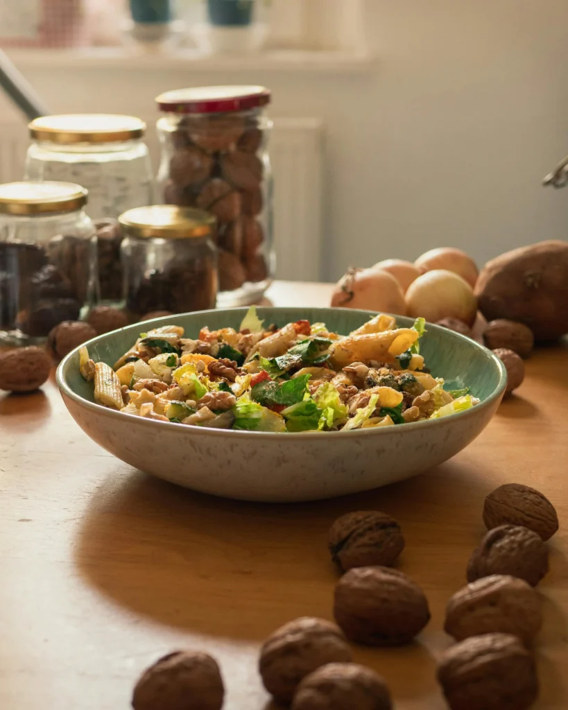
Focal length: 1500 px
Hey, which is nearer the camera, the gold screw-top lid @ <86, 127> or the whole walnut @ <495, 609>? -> the whole walnut
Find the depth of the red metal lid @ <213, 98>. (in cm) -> 108.8 centimeters
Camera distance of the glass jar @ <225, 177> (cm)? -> 109.8 centimeters
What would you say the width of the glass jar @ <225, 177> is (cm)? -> 8.0 centimeters
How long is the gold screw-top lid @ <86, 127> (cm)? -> 8.6 centimeters
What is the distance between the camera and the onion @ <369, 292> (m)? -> 1.034 meters
